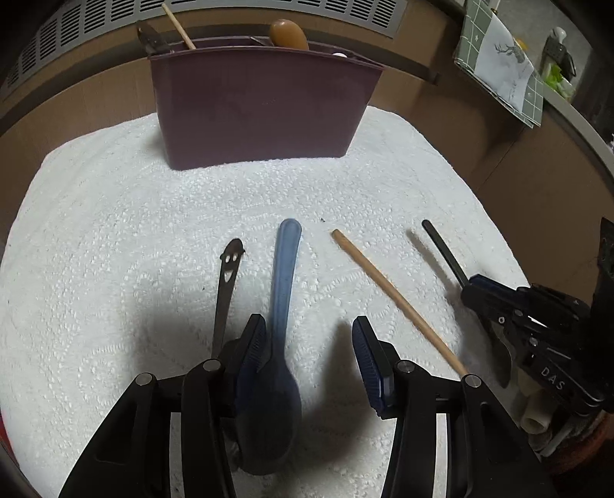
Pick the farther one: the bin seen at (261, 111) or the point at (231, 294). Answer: bin seen at (261, 111)
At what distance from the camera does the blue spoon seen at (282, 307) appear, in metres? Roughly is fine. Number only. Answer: 0.13
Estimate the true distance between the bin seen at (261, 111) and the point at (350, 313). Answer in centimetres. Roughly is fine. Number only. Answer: 16
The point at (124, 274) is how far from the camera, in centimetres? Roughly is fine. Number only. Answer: 12
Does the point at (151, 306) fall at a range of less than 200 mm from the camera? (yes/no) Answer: Yes
